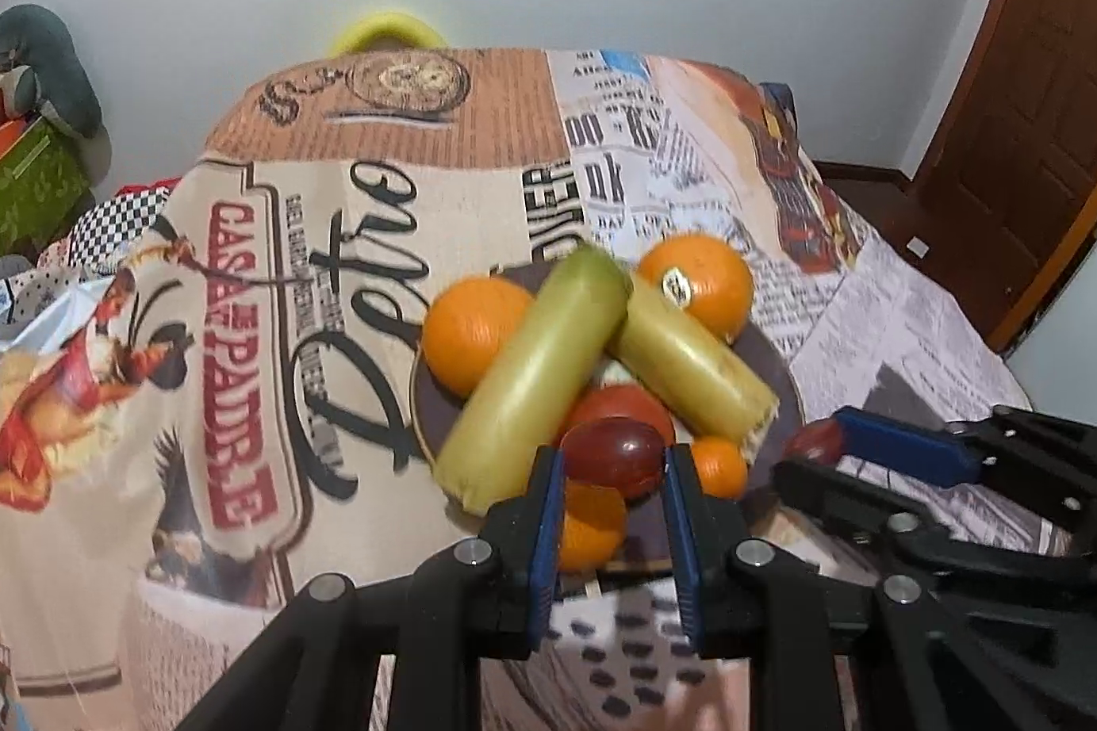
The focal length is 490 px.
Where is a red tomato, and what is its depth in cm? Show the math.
Location: (622, 399)
Edges: (573, 407), (670, 415)
Size in pixels = sqrt((670 - 573)**2 + (415 - 407)**2) = 97 px
Actual size ~ 3.8 cm
Distance from the camera = focal length * actual size / size in pixels = 490 * 3.8 / 97 = 19.2 cm
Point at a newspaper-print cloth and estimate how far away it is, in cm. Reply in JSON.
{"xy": [239, 427], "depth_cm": 18.8}
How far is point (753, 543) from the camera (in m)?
0.079
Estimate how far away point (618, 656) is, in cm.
16.1
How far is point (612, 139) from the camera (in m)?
0.404
